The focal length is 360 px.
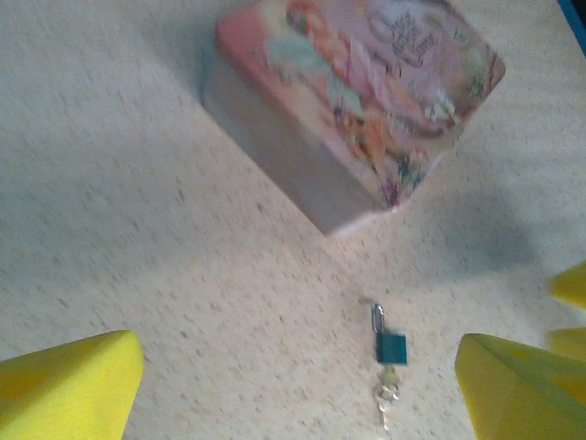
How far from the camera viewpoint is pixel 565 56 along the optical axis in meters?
0.589

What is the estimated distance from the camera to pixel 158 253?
26.0cm

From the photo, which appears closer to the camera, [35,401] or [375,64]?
[35,401]

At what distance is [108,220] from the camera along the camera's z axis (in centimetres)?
25.5

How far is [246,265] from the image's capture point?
282mm

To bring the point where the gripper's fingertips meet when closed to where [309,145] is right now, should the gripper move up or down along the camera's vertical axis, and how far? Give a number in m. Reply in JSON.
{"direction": "up", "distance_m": 0.085}

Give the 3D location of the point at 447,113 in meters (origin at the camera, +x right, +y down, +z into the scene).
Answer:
(0.129, -0.089, 0.295)

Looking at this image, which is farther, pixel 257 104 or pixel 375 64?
pixel 375 64

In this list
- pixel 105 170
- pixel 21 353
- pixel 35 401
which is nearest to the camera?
pixel 35 401

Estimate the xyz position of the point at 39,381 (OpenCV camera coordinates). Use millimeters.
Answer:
(-50, 32, 70)

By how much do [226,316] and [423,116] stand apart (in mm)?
218

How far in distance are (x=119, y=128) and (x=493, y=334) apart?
0.390 m

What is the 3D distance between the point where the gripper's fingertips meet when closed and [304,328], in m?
0.197

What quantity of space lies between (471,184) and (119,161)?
363 mm

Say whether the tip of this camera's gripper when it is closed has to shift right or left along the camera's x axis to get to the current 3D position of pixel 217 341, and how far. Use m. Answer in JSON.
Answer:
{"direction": "left", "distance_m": 0.056}

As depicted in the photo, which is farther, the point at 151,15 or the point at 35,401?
the point at 151,15

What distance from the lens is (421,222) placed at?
36.1cm

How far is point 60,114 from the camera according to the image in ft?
0.870

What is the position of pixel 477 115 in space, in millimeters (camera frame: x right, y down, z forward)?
(235, -133, 451)

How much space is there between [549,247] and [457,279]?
0.160 m

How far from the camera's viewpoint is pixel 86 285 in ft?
0.779

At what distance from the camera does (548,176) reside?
0.466 meters

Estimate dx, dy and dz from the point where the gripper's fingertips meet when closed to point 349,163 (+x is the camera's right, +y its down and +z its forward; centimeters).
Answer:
(3.6, -7.2, 14.6)

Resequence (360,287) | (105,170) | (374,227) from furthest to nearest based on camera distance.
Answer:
(374,227), (360,287), (105,170)

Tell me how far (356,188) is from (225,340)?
0.144 metres

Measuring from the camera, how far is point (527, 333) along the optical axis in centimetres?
36.8

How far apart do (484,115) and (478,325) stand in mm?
270
